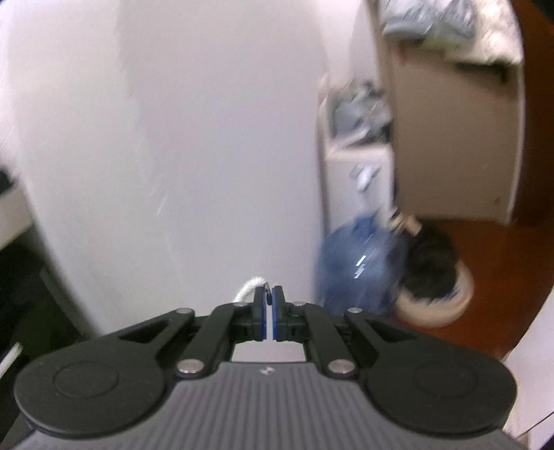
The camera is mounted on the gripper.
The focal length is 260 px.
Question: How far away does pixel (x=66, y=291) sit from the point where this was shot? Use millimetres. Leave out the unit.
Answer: 429

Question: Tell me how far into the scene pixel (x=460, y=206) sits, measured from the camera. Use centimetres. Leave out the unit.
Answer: 123.3

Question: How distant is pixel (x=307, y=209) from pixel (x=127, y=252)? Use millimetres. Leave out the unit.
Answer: 467

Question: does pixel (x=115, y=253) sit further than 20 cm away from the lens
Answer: yes

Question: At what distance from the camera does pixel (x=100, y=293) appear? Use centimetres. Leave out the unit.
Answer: 33.7

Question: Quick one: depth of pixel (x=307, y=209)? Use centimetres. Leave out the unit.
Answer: 62.9

